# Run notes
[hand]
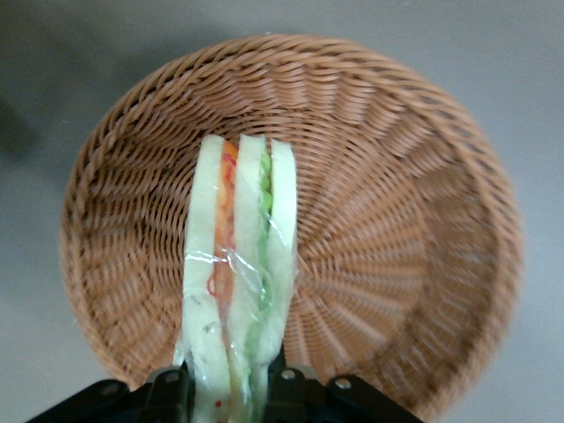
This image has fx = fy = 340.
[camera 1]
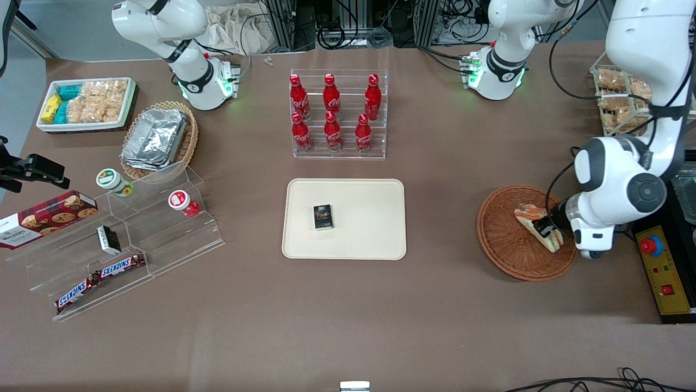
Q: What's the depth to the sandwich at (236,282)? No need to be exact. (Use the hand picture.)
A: 14 centimeters
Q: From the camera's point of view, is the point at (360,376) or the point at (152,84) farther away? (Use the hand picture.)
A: The point at (360,376)
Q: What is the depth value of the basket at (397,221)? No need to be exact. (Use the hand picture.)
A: 24 centimeters
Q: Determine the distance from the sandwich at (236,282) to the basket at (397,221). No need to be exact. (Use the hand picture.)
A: 15 centimeters
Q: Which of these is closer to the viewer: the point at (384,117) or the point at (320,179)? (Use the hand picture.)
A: The point at (384,117)
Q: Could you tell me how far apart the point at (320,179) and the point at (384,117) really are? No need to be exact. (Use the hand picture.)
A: 6 centimeters
